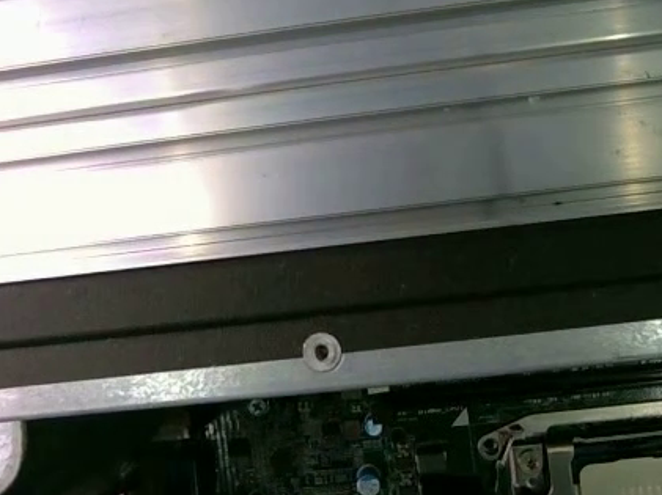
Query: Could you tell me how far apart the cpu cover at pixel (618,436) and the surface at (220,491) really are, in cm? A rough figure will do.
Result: 14 cm
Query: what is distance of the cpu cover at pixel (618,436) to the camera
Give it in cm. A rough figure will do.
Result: 21 cm
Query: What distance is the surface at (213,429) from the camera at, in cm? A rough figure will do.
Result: 24 cm
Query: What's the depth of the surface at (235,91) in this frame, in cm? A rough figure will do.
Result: 27 cm
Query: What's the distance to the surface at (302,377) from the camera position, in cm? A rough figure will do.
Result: 8 cm
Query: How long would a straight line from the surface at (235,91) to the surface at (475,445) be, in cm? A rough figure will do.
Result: 17 cm
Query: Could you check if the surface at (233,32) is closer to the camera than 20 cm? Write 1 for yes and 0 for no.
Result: 0
